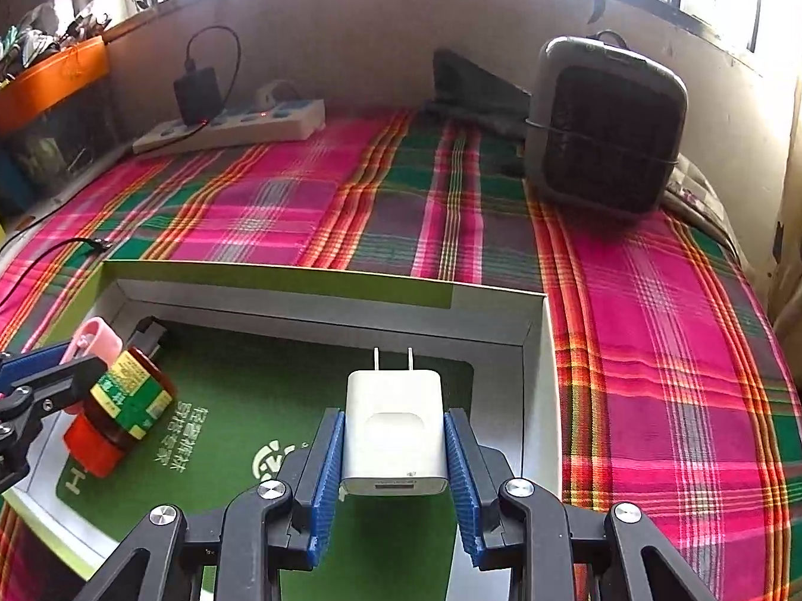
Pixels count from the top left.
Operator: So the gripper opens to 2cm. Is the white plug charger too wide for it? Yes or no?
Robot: yes
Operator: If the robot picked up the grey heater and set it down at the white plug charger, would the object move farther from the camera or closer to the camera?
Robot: closer
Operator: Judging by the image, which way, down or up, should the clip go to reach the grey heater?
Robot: up
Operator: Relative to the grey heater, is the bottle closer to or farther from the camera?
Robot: closer
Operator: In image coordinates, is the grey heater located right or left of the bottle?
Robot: right
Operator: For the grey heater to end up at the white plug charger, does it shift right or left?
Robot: left
